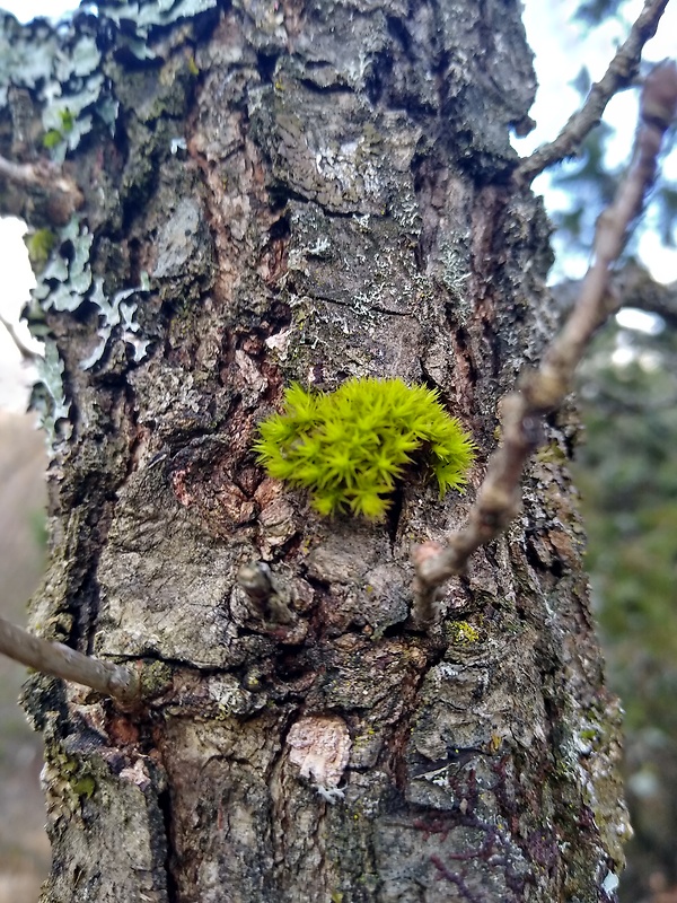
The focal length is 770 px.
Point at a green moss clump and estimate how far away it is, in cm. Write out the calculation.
Position in the image: (362, 444)
Endpoints: (254, 448), (471, 439)
Size in pixels = sqrt((471 - 254)^2 + (448 - 439)^2) = 217 px
Real size: about 3.5 cm
Depth = focal length * real size / size in pixels = 770 * 3.5 / 217 = 12.4 cm
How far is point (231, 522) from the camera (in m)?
0.134
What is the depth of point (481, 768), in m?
0.120
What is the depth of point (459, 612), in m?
0.128
